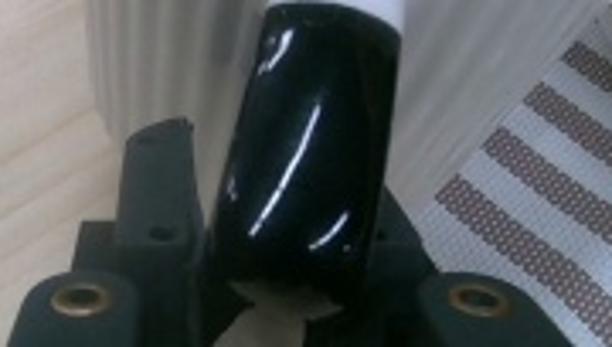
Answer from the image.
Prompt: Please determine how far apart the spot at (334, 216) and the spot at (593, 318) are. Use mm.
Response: Looks like 147 mm.

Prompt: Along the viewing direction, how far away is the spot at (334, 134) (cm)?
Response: It's roughly 6.9 cm from the lens.

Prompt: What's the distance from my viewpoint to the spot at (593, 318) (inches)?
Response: I'd say 7.7 in.

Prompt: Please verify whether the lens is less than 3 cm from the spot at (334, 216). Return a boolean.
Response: false

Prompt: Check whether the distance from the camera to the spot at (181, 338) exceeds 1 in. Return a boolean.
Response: true

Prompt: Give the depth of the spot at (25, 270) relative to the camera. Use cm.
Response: Somewhere near 17.6 cm.

